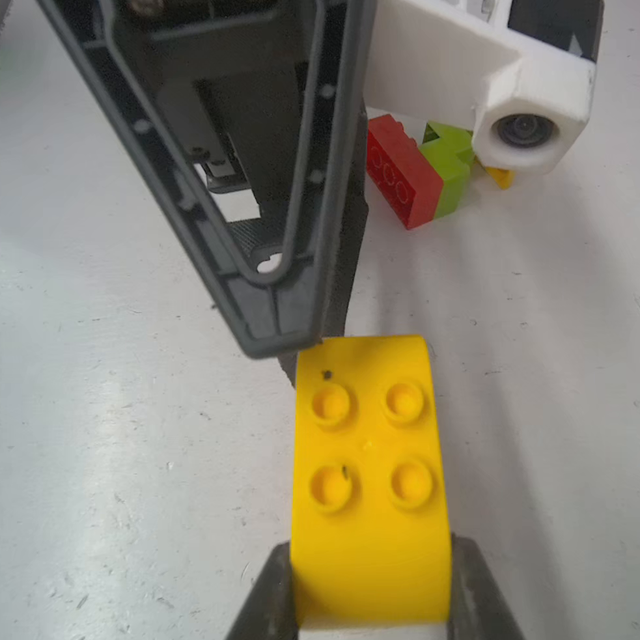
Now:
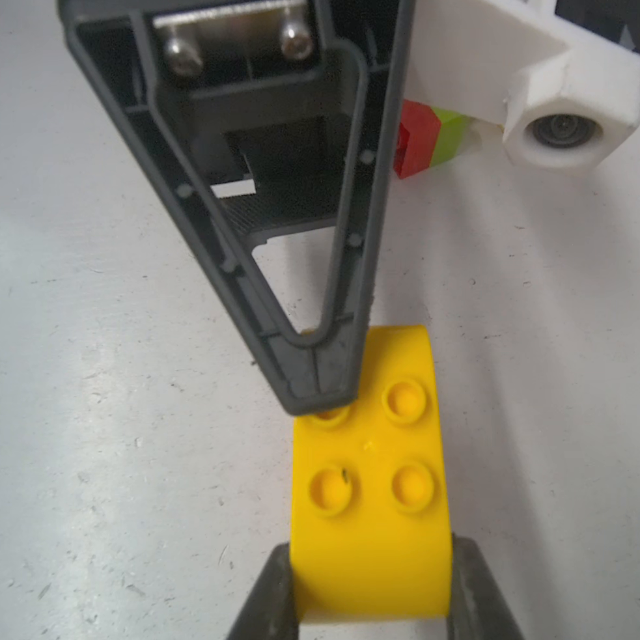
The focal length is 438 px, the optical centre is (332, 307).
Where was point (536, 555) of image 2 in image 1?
[537, 579]
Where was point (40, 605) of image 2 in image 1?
[79, 614]
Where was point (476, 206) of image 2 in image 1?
[475, 254]
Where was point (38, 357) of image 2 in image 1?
[82, 388]
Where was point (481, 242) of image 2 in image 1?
[481, 287]
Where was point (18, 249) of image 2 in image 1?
[66, 291]
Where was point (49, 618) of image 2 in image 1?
[87, 626]
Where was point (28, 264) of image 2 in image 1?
[75, 304]
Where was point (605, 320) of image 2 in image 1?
[597, 359]
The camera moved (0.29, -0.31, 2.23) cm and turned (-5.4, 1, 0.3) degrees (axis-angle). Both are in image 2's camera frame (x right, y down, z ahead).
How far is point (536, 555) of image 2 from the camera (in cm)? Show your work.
Same point in image 1: (537, 579)
Lens distortion: small, but non-square pixels can throw off triangulation
Depth by eye: about 17.8 cm
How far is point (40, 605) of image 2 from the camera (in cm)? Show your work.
Same point in image 1: (79, 614)
Lens distortion: small, but non-square pixels can throw off triangulation
Depth by eye: about 15.4 cm
